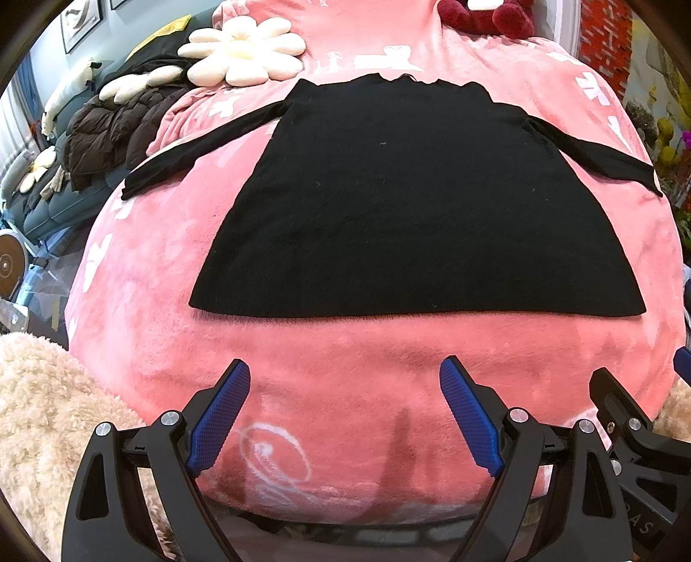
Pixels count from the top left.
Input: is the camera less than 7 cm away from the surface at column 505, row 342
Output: No
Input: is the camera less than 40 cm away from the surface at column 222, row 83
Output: No
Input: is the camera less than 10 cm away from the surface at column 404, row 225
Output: No
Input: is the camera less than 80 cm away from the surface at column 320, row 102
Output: Yes
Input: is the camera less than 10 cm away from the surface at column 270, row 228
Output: No
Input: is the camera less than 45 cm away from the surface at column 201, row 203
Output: Yes
